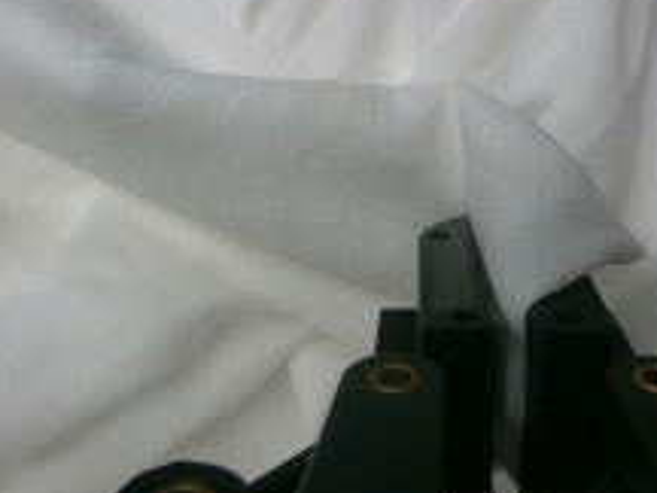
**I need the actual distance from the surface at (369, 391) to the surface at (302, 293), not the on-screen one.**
Approximately 0.079 m.

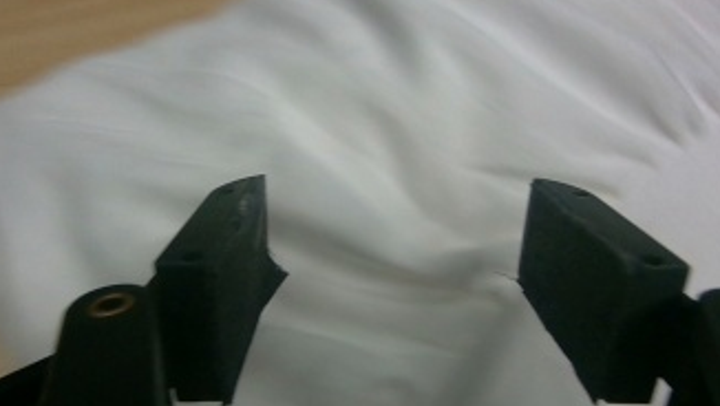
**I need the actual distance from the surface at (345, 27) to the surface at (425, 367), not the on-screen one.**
Approximately 0.175 m.

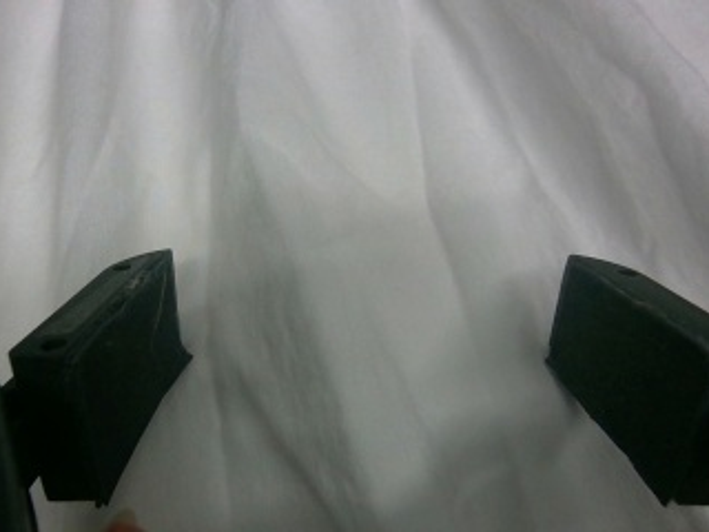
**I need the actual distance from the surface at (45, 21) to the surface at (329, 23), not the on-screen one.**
Approximately 0.094 m.

